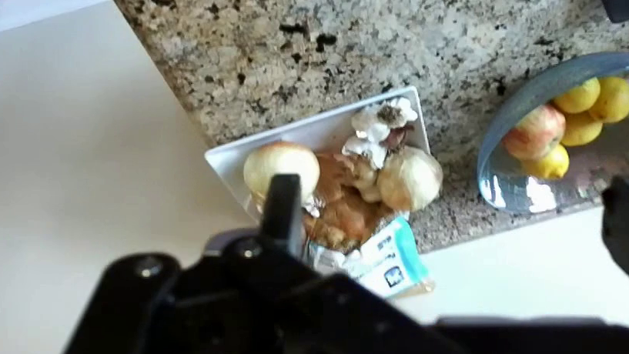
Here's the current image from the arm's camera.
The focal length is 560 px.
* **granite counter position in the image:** 349,9
